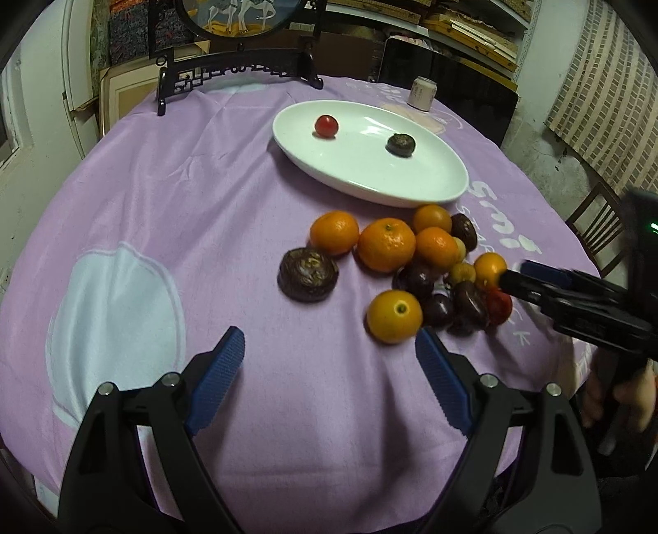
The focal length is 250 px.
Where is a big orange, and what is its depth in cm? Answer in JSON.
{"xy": [387, 243], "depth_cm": 17.7}
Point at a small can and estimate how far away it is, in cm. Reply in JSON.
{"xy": [423, 89], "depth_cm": 50.4}
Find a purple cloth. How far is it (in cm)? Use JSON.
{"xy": [158, 247], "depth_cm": 16.8}
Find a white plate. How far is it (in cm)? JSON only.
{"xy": [355, 164], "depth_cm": 28.2}
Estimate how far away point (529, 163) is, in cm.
118.3
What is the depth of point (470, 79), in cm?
107.7
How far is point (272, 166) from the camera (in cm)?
25.0
